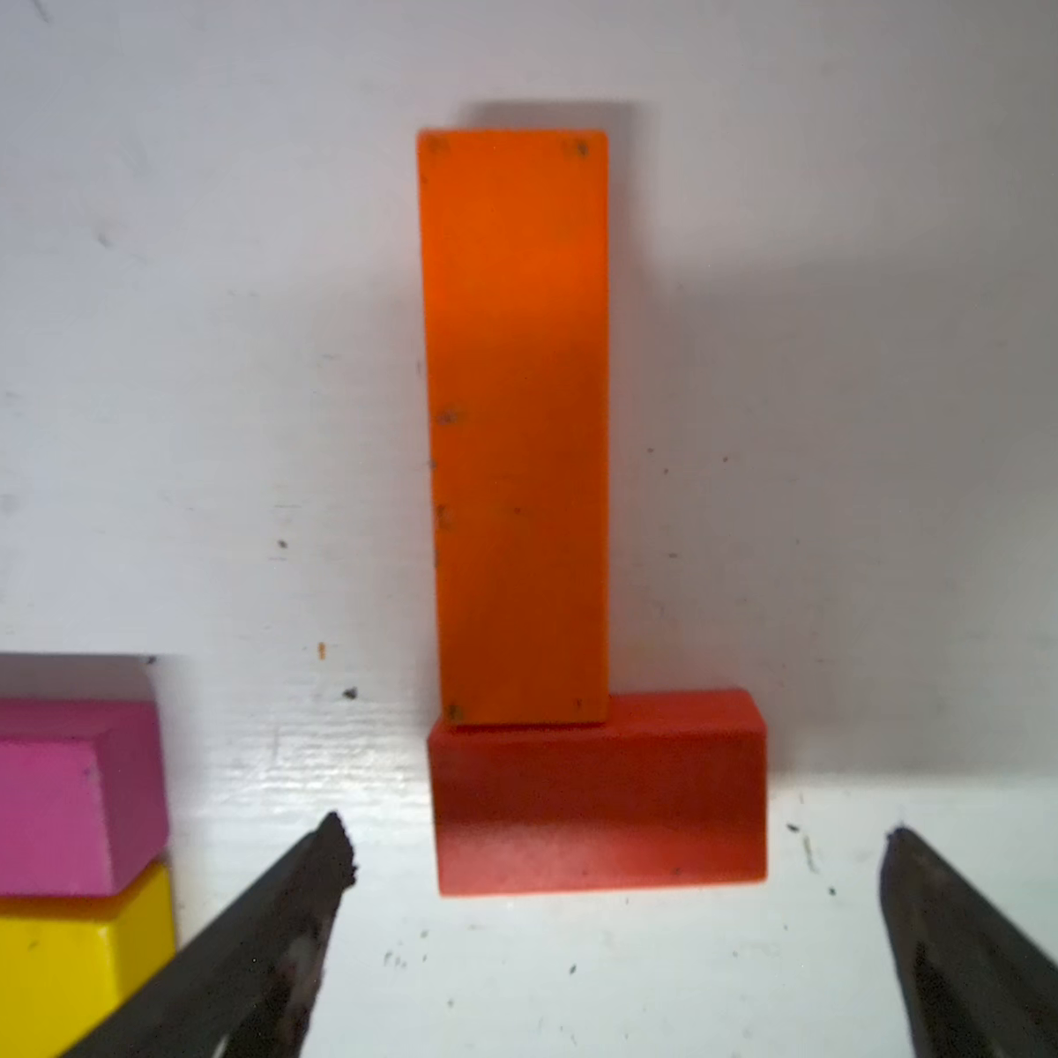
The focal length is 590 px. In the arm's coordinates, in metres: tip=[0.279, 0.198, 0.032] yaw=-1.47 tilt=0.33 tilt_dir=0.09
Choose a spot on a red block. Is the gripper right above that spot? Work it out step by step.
Red block: at (599, 793)
Where the gripper would land: (599, 816)
Gap right in the image ≈ -0.001 m
Gap up in the image ≈ 0.004 m
Image right, in the arm's axes = (cos(yaw), sin(yaw)) = (cos(-1.47), sin(-1.47)) = (0.101, -0.995)
Image up, in the arm's axes = (-sin(yaw), cos(yaw)) = (0.995, 0.101)
Move = gap right · image right + gap up · image up = -0.001 · (0.101, -0.995) + 0.004 · (0.995, 0.101) = (0.004, 0.001) m
Target = tip + move = (0.279, 0.198) + (0.004, 0.001) = (0.283, 0.199) m
Length of the move = √(0.004² + 0.001²) = 0.004 m
Lined up (within 0.02 m)? 0.004 < 0.02, so yes
